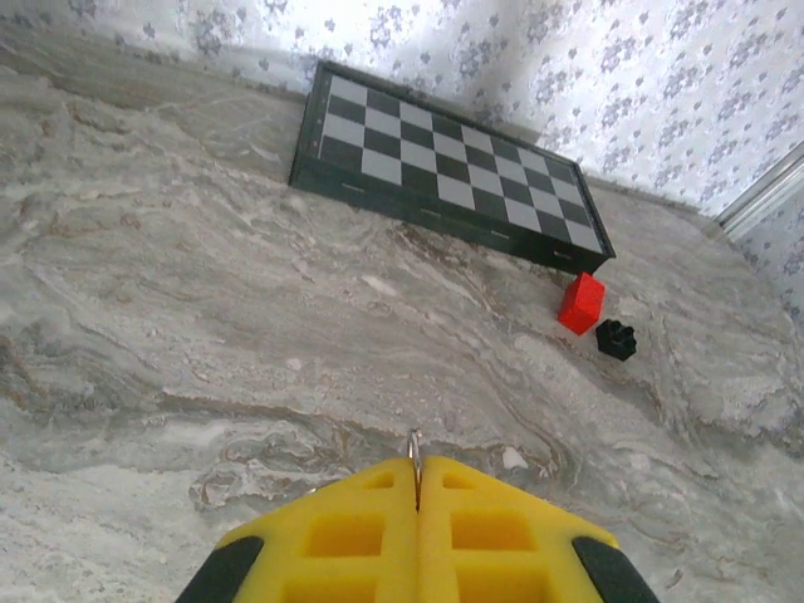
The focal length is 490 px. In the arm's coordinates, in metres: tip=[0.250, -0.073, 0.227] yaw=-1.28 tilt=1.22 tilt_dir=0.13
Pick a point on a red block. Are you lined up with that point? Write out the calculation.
Red block: at (582, 304)
Where the gripper would land, going straight down: below the image
Error right in the image ≈ 0.257 m
Error up in the image ≈ 0.290 m
Image right, in the arm's axes = (cos(yaw), sin(yaw)) = (cos(-1.28), sin(-1.28)) = (0.287, -0.958)
Image up, in the arm's axes = (-sin(yaw), cos(yaw)) = (0.958, 0.287)
Move = error right * image right + error up * image up = 0.257 * (0.287, -0.958) + 0.290 * (0.958, 0.287) = (0.352, -0.163) m
Goal = tip + move = (0.250, -0.073) + (0.352, -0.163) = (0.602, -0.236) m
Length of the move = sqrt(0.352^2 + (-0.163)^2) = 0.388 m
Lined up (within 0.02 m)? 0.388 >= 0.02, so no
